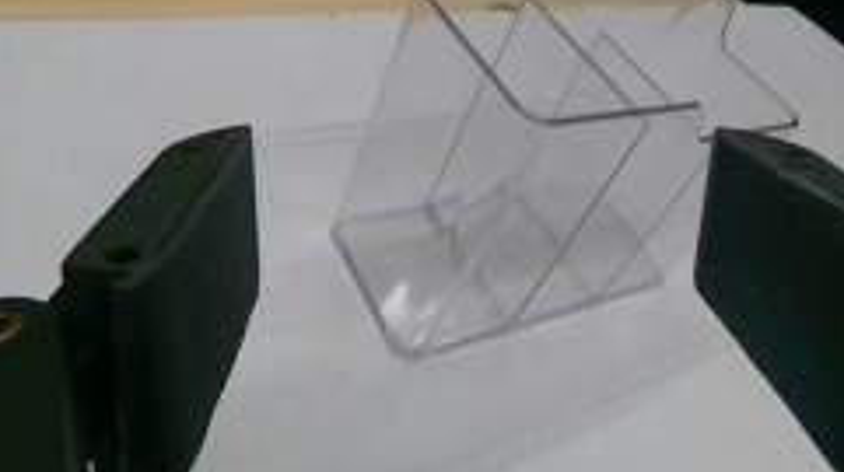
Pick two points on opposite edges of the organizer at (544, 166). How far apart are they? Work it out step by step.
Real span ≈ 14.5 cm
Edge pixels: (345, 192), (746, 67)
Span in pixels = sqrt((746 - 345)^2 + (192 - 67)^2) = 420 px
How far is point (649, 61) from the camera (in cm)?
27.6
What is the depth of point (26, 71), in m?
0.277
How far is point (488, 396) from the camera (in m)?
0.239
